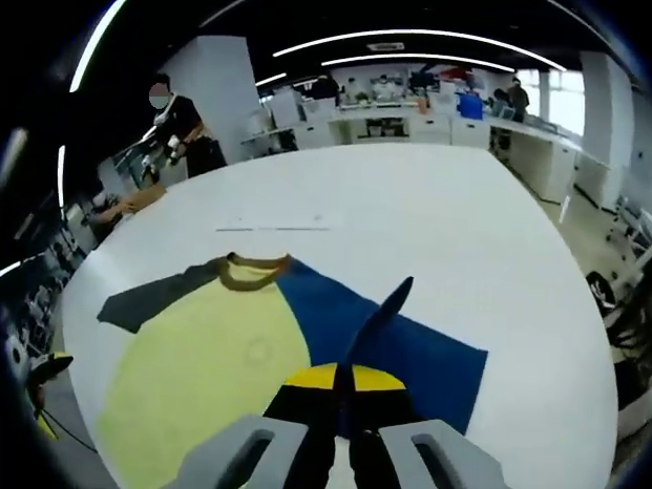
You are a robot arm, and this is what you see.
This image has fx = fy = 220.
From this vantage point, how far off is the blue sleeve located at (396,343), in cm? Maybe 18.5 cm.
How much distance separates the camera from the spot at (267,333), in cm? 22.4 cm from the camera.
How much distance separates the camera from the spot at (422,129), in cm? The spot at (422,129) sits about 173.8 cm away.
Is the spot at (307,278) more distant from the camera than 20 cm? Yep.
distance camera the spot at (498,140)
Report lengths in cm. About 247.1 cm from the camera.
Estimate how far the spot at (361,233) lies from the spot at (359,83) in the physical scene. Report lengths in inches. Straight line: 216.5 in.
